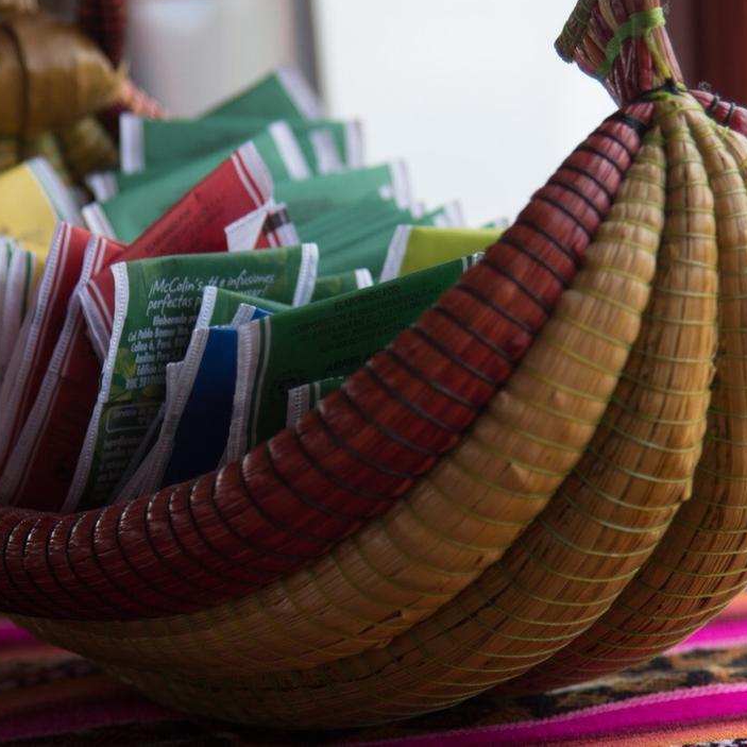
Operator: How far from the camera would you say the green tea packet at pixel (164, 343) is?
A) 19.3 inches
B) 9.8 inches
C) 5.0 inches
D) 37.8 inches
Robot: A
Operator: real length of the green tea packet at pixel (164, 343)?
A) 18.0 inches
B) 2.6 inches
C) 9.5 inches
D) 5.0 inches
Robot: B
